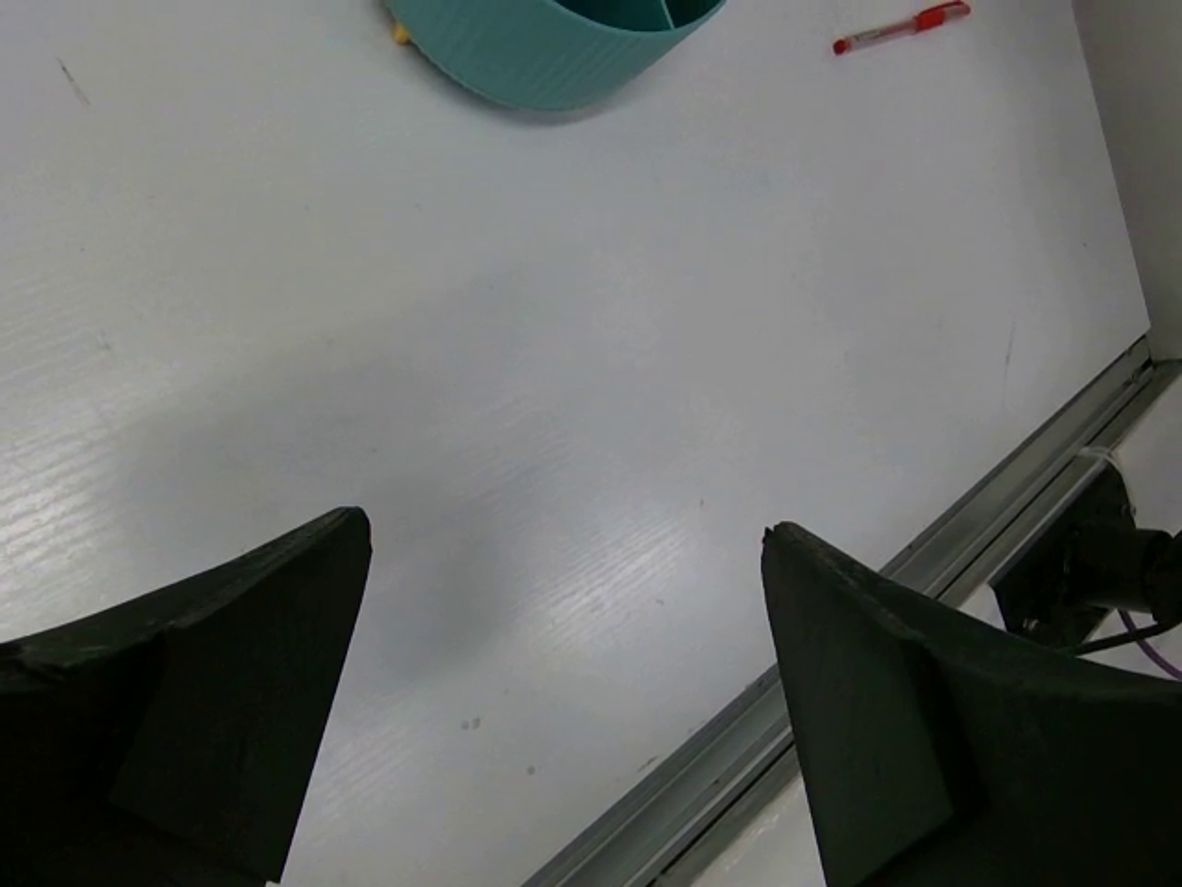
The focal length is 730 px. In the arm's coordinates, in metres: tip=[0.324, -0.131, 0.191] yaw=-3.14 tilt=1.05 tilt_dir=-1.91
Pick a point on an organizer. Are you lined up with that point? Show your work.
Organizer: pixel (545, 50)
Where the gripper would land if it went straight down: (361, 514)
Gap right in the picture ≈ 0.047 m
Gap up in the picture ≈ 0.179 m
Picture right, in the arm's axes = (cos(yaw), sin(yaw)) = (cos(-3.14), sin(-3.14)) = (-1.000, -0.002)
Picture up, in the arm's axes = (-sin(yaw), cos(yaw)) = (0.002, -1.000)
Move = gap right × picture right + gap up × picture up = 0.047 × (-1.000, -0.002) + 0.179 × (0.002, -1.000) = (-0.047, -0.179) m
New position = tip + move = (0.324, -0.131) + (-0.047, -0.179) = (0.277, -0.310) m
Distance to move = √((-0.047)² + (-0.179)²) = 0.185 m
Lined up (within 0.02 m)? 0.185 ≥ 0.02, so no
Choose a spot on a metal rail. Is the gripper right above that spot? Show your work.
Metal rail: pixel (939, 549)
Where the gripper would land if it went straight down: (361, 514)
Gap right in the picture ≈ 0.397 m
Gap up in the picture ≈ -0.026 m
Picture right, in the arm's axes = (cos(yaw), sin(yaw)) = (cos(-3.14), sin(-3.14)) = (-1.000, -0.002)
Picture up, in the arm's axes = (-sin(yaw), cos(yaw)) = (0.002, -1.000)
Move = gap right × picture right + gap up × picture up = 0.397 × (-1.000, -0.002) + (-0.026) × (0.002, -1.000) = (-0.397, 0.025) m
New position = tip + move = (0.324, -0.131) + (-0.397, 0.025) = (-0.073, -0.106) m
Distance to move = √((-0.397)² + 0.025²) = 0.398 m
Lined up (within 0.02 m)? 0.398 ≥ 0.02, so no
